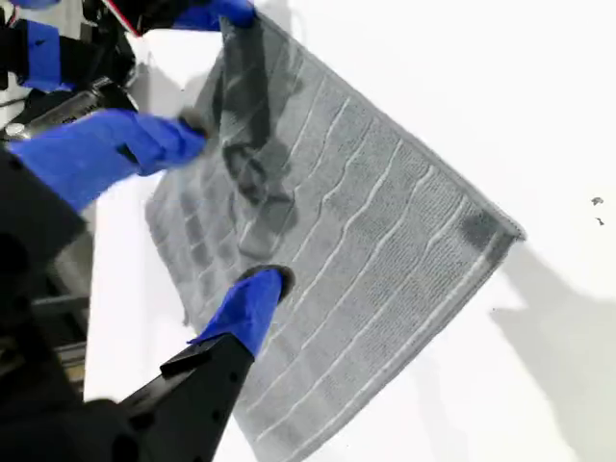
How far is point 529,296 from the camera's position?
0.195 meters

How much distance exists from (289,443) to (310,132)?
22.1 cm

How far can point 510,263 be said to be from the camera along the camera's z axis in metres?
0.200

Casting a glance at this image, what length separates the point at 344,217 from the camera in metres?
0.273

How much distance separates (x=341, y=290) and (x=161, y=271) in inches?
10.15

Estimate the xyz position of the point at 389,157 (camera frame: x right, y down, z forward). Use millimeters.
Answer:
(45, -42, 249)

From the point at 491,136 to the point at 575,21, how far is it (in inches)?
2.15

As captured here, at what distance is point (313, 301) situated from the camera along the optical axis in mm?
293

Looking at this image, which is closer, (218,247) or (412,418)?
(412,418)

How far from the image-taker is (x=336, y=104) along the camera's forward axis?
10.92 inches

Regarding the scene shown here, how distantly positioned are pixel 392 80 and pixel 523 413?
0.180m

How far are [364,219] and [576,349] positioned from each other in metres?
0.124

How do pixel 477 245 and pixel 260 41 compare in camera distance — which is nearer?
pixel 477 245

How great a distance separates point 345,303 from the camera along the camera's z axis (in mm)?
274

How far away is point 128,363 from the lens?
527mm

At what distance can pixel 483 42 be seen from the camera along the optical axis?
205 millimetres

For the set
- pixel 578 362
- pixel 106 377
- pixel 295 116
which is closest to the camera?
pixel 578 362

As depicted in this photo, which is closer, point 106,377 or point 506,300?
point 506,300

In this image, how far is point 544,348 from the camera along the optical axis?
0.630 feet

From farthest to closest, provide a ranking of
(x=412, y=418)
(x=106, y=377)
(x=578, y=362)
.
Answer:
(x=106, y=377) → (x=412, y=418) → (x=578, y=362)

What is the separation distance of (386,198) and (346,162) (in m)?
0.039

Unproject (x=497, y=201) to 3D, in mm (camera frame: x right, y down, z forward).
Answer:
(87, -13, 203)

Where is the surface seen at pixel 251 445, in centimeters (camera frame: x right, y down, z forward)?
(-4.7, 17.0, 34.6)
